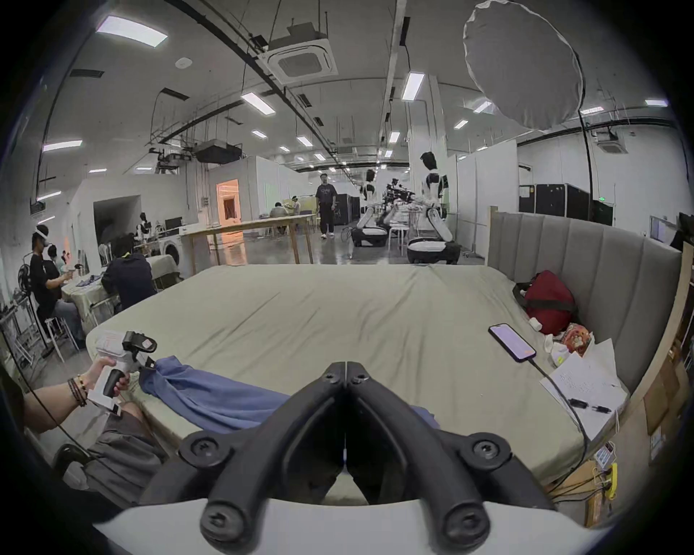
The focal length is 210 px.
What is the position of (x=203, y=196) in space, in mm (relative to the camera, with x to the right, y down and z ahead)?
(-5588, -3158, 6319)

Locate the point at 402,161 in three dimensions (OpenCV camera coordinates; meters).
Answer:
(2.293, -4.863, 7.489)

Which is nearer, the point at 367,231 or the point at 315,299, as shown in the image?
the point at 315,299

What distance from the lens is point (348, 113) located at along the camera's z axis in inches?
257.80

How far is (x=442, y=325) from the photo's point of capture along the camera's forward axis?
0.567 m

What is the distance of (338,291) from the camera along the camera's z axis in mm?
851

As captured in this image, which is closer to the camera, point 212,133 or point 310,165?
point 212,133

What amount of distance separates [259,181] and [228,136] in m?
2.838

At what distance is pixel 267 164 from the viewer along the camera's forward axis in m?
6.740

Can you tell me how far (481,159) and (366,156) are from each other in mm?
6657

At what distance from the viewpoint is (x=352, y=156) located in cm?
798.2

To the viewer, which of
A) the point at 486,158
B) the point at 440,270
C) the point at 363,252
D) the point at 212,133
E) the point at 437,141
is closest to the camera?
the point at 440,270

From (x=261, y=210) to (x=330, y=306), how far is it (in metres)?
7.171

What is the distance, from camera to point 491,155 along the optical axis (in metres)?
2.126

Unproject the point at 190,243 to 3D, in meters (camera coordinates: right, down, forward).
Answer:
(-2.125, -0.467, 2.229)

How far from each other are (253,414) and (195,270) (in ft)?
9.384

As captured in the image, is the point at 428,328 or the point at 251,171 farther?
the point at 251,171

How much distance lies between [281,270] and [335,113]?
28.022 feet

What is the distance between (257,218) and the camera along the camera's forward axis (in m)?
6.736

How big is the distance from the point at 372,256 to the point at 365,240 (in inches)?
26.10

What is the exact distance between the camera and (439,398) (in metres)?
0.327

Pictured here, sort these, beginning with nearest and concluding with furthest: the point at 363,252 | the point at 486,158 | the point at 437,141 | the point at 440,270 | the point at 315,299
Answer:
the point at 315,299 < the point at 440,270 < the point at 486,158 < the point at 363,252 < the point at 437,141

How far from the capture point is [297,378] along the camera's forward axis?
1.314 ft
